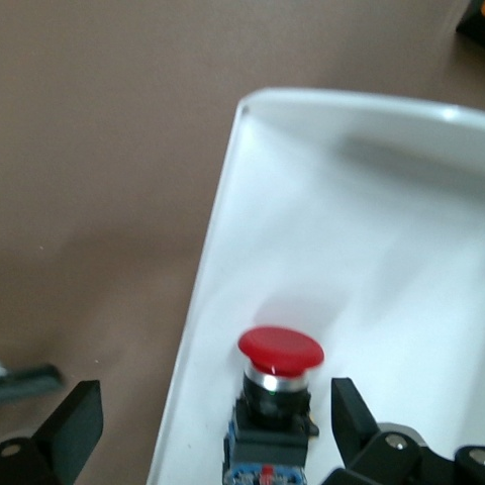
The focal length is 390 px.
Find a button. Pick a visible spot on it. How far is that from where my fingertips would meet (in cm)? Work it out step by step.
Where the fingertips would meet: pixel (216, 386), depth: about 16.4 cm
Button: pixel (280, 352), depth: about 16.8 cm
Ahead = object depth - fingertip depth = 16.8 - 16.4 = 0.4 cm
Right of the fingertips: about 2.7 cm
Down from the fingertips: about -1.3 cm
Straight-line distance = sqrt(ahead^2 + right^2 + down^2) = sqrt(0.4^2 + 2.7^2 + (-1.3)^2) = 3.0 cm
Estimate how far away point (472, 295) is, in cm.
21.3
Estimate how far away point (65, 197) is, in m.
0.328
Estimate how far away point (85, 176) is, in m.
0.327
